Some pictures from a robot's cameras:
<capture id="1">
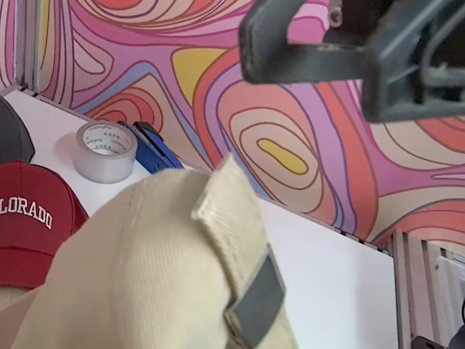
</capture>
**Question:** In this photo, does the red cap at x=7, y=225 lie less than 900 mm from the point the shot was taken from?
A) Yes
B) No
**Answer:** A

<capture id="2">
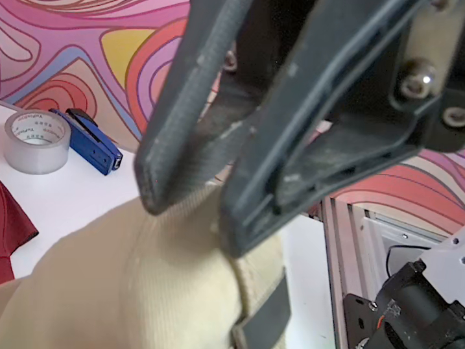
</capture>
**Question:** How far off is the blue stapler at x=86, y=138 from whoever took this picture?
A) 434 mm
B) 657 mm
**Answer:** B

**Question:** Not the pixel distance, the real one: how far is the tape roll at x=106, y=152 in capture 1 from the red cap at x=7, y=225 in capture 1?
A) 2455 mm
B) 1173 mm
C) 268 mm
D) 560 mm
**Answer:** C

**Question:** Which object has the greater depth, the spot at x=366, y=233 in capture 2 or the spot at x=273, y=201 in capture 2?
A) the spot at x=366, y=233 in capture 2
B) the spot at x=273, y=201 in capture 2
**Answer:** A

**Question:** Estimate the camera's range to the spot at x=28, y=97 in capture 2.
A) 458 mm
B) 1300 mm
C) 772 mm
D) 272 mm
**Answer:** C

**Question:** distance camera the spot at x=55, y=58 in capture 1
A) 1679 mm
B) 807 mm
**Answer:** B

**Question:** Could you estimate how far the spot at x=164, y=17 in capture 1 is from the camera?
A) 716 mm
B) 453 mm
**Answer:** A

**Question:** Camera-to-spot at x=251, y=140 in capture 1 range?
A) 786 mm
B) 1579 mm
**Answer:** A

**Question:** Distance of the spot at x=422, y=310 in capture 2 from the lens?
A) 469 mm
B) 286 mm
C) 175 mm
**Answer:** A

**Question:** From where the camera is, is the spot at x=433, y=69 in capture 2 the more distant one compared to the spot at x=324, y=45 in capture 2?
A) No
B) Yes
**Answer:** B

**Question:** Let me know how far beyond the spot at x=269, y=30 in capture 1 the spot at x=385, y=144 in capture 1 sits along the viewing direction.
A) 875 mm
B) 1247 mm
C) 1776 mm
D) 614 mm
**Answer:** D

